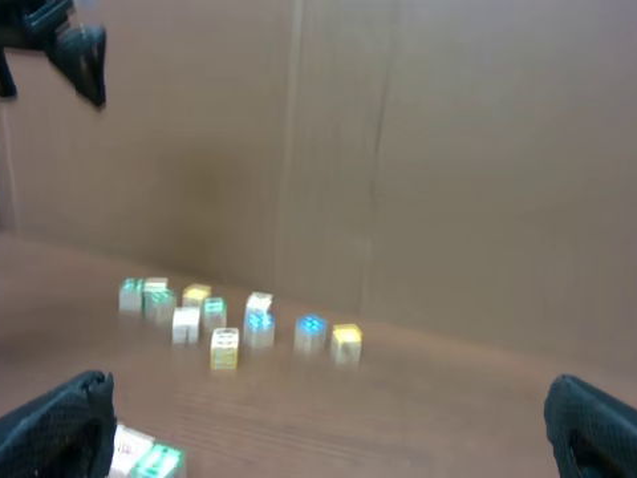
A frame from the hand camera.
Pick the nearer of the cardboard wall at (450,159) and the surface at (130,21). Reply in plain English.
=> The nearer to the camera, of the cardboard wall at (450,159) and the surface at (130,21), is the cardboard wall at (450,159).
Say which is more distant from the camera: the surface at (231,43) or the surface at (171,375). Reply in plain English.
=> Ranking the surface at (231,43) and the surface at (171,375) by depth, the farther comes out as the surface at (231,43).
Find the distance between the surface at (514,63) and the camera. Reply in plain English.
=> The surface at (514,63) has a depth from the camera of 51.8 centimetres.
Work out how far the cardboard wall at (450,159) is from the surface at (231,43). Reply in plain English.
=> The segment joining the cardboard wall at (450,159) and the surface at (231,43) has a length of 37.2 centimetres.
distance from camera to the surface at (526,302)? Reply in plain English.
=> Relative to the camera, the surface at (526,302) sits at a depth of 57.9 centimetres.
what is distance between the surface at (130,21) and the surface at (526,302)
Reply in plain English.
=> The direct distance between the surface at (130,21) and the surface at (526,302) works out to 75.7 centimetres.
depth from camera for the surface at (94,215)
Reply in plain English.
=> Along the camera's viewing axis, the surface at (94,215) is 85.7 centimetres out.
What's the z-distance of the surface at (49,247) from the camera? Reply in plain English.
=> The distance between the lens and the surface at (49,247) is 85.4 centimetres.
